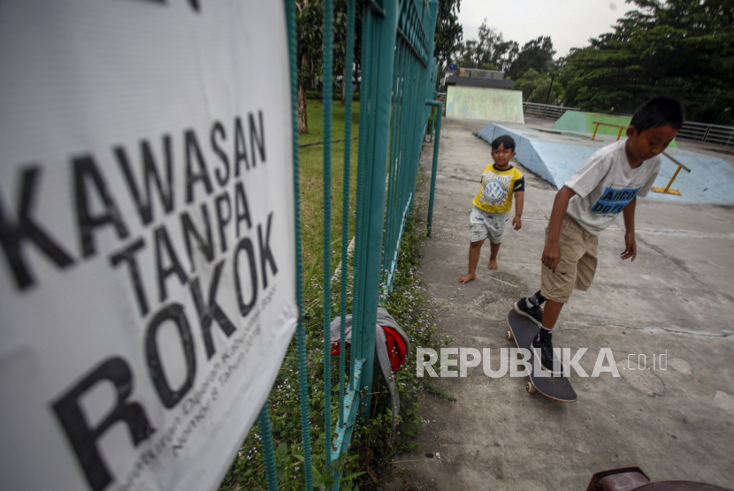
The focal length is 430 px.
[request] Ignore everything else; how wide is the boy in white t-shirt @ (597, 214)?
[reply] The true width of the boy in white t-shirt @ (597, 214) is 38 cm.
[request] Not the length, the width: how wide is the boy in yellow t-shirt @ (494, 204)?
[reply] To fit around the boy in yellow t-shirt @ (494, 204), the fingers should spread 29 cm.
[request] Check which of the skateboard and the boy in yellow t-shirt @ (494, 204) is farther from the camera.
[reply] Comparing how far the skateboard and the boy in yellow t-shirt @ (494, 204) are from the camera, the farther is the boy in yellow t-shirt.
